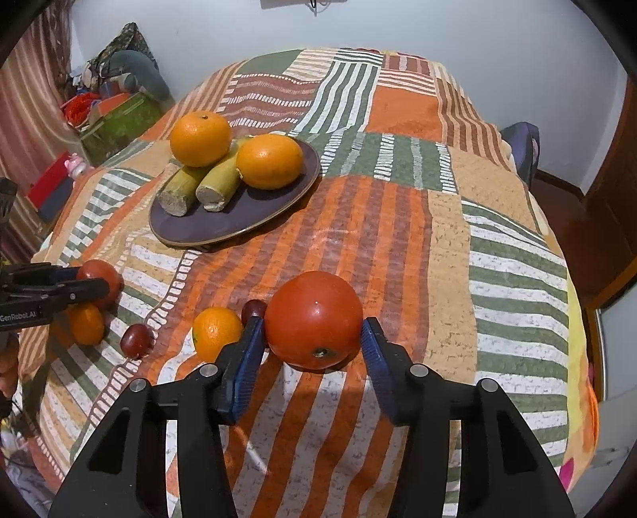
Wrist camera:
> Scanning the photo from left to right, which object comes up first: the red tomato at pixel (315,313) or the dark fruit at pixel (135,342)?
The dark fruit.
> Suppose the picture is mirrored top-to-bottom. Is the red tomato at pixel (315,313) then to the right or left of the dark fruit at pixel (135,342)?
Right.
